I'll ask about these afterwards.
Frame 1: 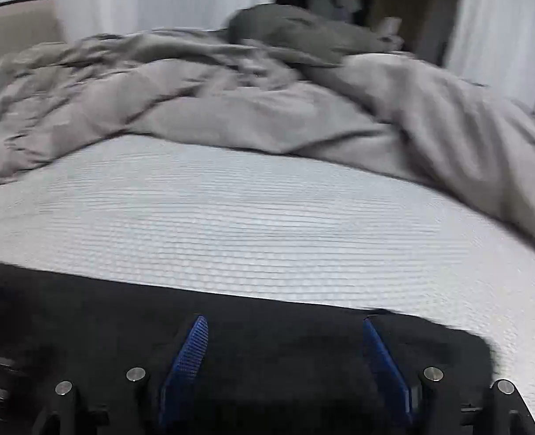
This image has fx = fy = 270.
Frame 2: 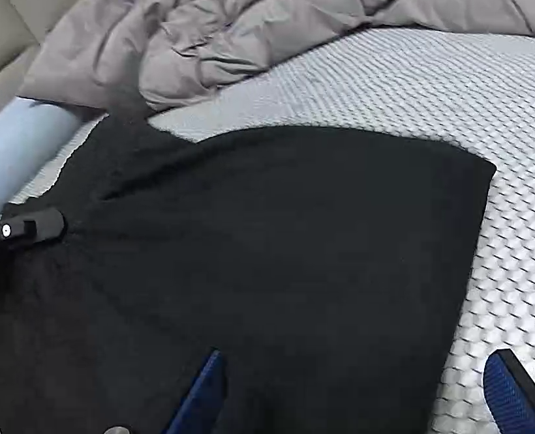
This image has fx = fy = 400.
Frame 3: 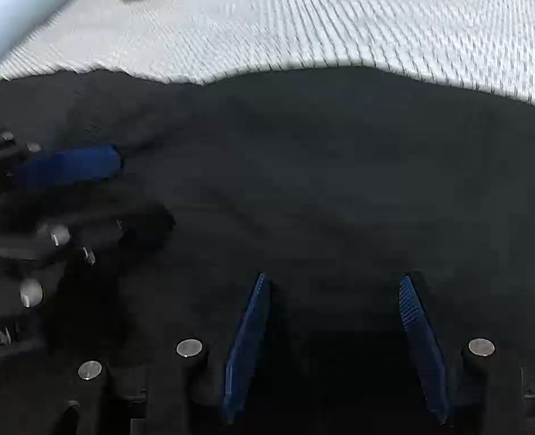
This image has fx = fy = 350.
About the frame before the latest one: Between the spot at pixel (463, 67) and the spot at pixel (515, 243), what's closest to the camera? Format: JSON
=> {"answer": "spot at pixel (515, 243)"}
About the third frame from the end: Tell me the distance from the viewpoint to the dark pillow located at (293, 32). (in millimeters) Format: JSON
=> {"answer_mm": 492}
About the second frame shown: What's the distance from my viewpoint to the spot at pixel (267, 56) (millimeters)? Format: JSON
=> {"answer_mm": 602}
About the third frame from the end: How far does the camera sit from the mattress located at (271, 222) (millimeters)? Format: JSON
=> {"answer_mm": 277}
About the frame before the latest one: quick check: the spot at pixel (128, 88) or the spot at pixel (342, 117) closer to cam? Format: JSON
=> {"answer": "spot at pixel (342, 117)"}
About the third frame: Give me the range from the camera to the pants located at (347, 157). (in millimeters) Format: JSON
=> {"answer_mm": 166}
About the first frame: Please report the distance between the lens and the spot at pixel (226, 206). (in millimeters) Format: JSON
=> {"answer_mm": 296}
